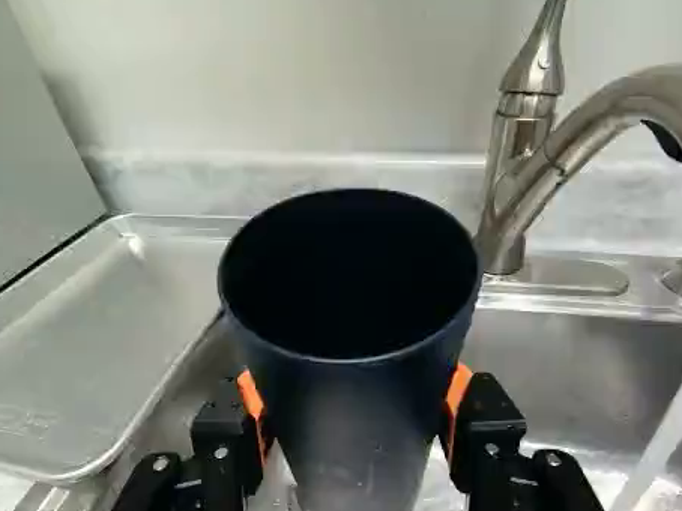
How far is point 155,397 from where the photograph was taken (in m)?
0.248

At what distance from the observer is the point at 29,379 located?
0.298 m

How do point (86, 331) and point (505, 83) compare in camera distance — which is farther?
point (86, 331)

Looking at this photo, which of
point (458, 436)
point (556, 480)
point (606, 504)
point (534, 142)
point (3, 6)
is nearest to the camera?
point (556, 480)

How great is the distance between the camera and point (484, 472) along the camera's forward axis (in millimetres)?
106

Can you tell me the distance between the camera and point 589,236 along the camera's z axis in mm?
409

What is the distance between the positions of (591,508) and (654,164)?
41.4 centimetres

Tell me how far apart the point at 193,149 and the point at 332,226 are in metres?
0.412

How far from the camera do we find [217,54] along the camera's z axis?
1.393 ft

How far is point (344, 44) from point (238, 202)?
8.70 inches

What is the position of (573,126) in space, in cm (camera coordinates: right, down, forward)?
(14.3, -7.8, 22.4)

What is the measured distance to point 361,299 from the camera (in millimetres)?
153

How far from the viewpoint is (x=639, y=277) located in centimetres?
35.5

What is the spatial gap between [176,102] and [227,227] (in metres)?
0.157

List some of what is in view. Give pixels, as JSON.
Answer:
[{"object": "cup", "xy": [362, 402]}]

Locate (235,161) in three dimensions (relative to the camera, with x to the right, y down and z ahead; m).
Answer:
(-0.131, -0.114, 0.466)

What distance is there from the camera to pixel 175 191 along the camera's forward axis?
1.621 ft

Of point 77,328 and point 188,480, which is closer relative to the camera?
point 188,480
